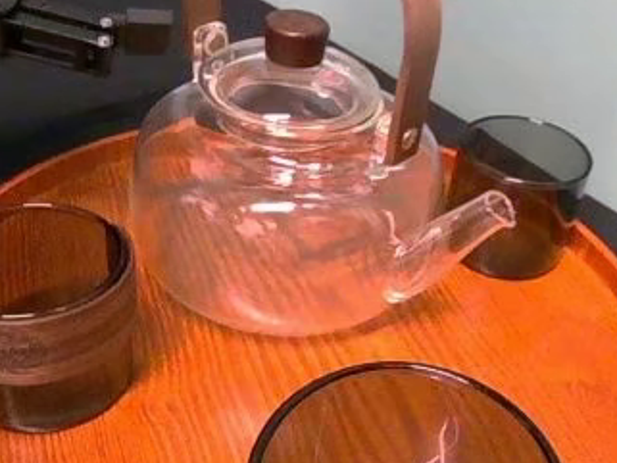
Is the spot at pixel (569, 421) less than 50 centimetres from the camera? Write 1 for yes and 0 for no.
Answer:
1
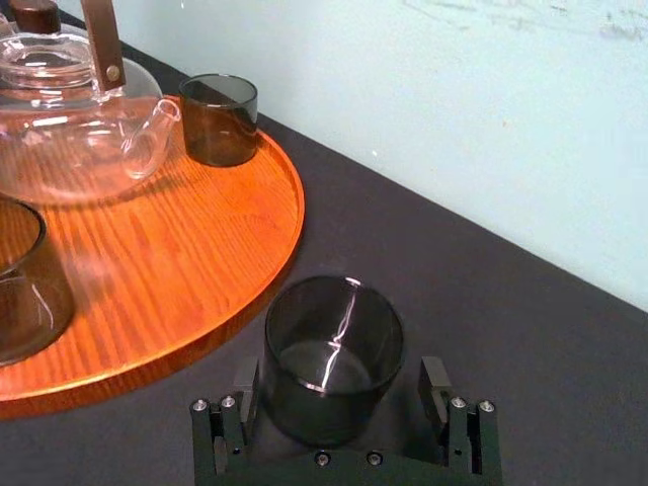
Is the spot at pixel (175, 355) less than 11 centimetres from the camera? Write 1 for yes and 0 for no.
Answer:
0
